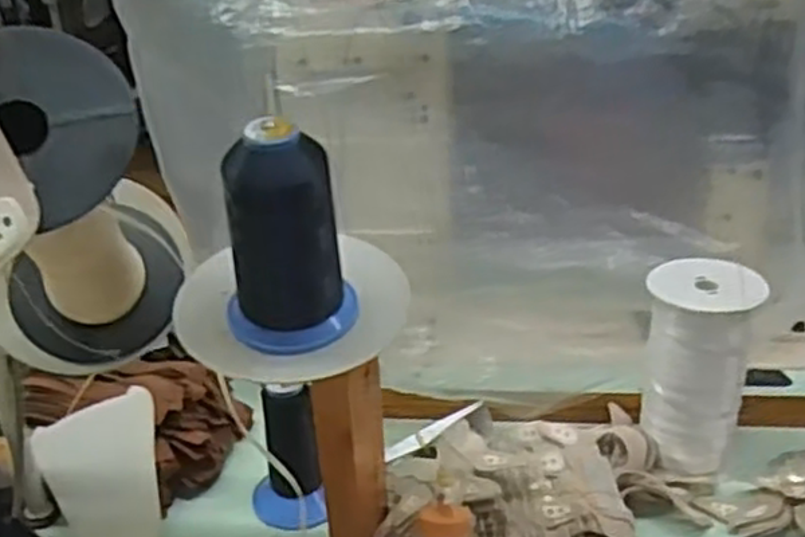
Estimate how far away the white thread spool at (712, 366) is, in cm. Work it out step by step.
Edge pixels: (708, 257), (699, 475)
True size ≈ 16.3 cm
Apparent size = √((708 - 699)² + (475 - 257)²) = 218 px
Focal length ≈ 920 px
Depth = focal length × true size / apparent size = 920 × 16.3 / 218 = 68.8 cm
